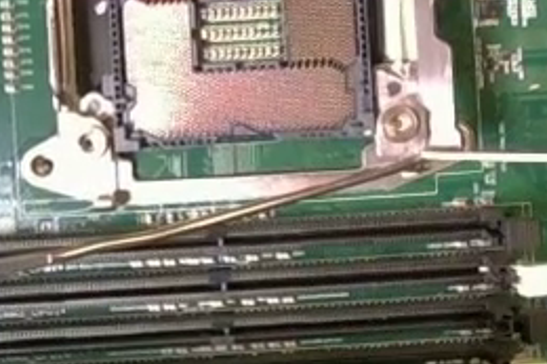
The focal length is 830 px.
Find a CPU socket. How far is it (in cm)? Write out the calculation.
Location: (205, 30)
Edges: (49, 45), (433, 20)
Size in pixels = sqrt((433 - 49)^2 + (45 - 20)^2) = 385 px
True size: about 8.7 cm
Distance = focal length * true size / size in pixels = 830 * 8.7 / 385 = 18.8 cm
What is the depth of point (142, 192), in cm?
19.0
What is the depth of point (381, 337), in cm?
19.0
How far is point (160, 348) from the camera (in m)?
0.191
